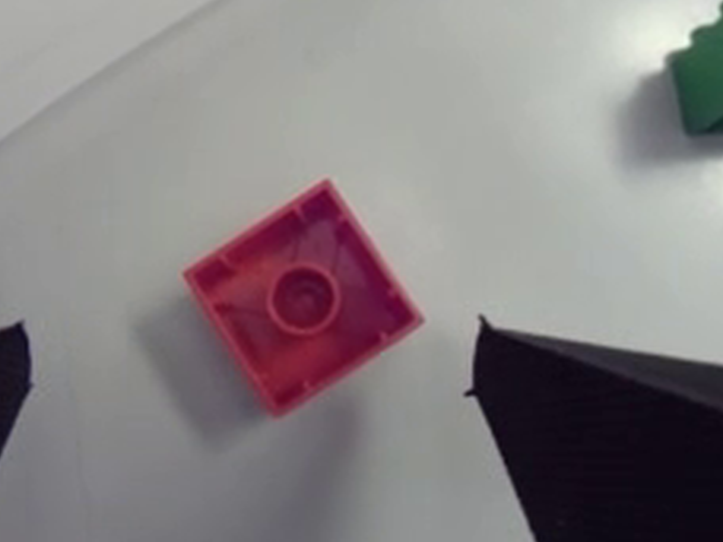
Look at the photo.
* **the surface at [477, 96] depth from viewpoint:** 6.1 in
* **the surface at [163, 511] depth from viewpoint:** 5.7 in
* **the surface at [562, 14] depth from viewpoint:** 6.2 in
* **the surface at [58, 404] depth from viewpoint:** 5.7 in
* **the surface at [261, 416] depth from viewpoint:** 5.8 in
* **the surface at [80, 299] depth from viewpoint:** 5.8 in
